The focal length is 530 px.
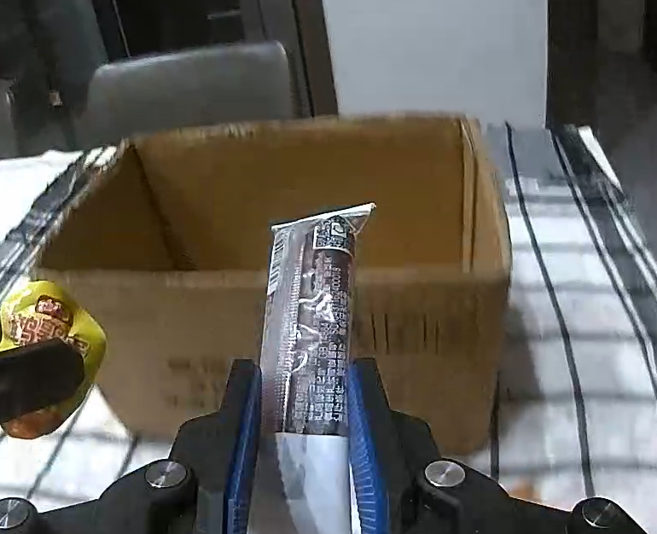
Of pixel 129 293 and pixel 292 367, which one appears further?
pixel 129 293

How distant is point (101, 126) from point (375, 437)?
2.675 ft

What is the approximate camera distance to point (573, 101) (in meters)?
2.318

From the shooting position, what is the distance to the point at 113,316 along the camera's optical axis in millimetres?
242

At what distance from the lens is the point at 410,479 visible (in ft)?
0.272

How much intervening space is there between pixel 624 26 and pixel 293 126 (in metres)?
3.407

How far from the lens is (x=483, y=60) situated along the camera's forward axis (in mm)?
1290

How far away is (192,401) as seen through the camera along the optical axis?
285mm

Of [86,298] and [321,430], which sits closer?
[321,430]

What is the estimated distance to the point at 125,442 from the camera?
33.1 centimetres

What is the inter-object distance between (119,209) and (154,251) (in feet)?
0.189

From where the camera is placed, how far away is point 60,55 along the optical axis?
5.230ft

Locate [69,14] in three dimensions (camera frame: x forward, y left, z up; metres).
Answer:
(1.486, 0.880, 0.852)

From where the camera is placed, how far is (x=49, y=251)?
25.5 centimetres

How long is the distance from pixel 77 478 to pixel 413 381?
0.237 metres

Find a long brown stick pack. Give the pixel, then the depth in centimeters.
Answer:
(311,318), 13.0 centimeters

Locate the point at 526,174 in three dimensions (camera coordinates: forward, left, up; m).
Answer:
(0.530, -0.212, 0.096)
